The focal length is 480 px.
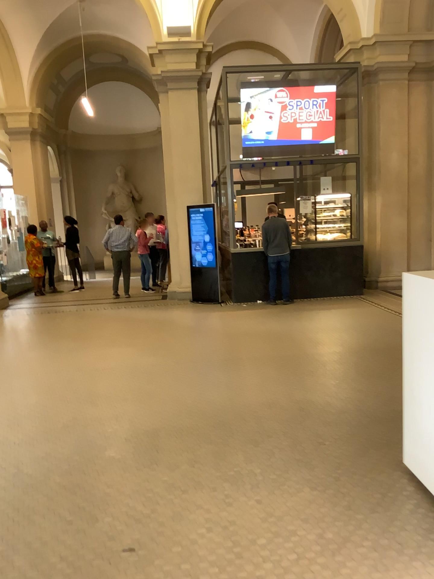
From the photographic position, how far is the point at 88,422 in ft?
12.0

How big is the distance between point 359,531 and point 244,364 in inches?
106

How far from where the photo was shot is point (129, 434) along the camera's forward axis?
3.43 metres

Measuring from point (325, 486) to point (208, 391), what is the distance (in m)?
1.70

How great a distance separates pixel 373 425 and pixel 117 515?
186 cm

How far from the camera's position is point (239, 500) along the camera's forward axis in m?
2.57

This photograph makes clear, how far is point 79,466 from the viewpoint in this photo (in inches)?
119

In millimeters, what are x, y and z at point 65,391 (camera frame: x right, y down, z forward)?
(-1385, 940, 4371)

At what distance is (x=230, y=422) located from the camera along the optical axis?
11.6ft

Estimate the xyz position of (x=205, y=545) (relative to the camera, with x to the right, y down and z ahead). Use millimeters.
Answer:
(-56, 1190, 2225)

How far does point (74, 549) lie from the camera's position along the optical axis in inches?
88.3

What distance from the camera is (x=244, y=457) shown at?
303cm

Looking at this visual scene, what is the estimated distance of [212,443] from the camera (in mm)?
3232

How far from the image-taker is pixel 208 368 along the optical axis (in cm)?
483

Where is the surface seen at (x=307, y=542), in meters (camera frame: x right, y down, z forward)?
(0.41, 1.17, 2.21)

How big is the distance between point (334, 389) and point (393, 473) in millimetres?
1345
